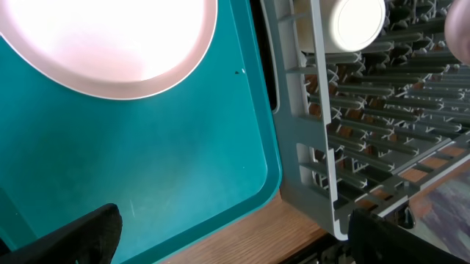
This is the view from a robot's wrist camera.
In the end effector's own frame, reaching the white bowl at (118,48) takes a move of 0.114 m to the left, 0.044 m up and 0.173 m forward.
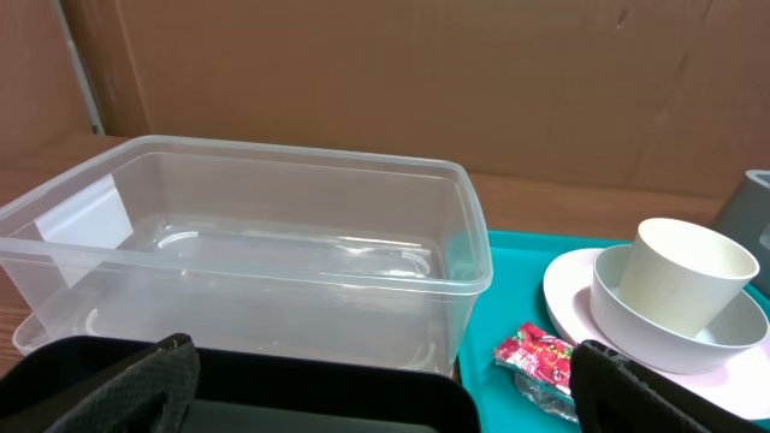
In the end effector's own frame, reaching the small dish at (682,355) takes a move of 0.212 m to the right, 0.137 m down and 0.134 m forward.
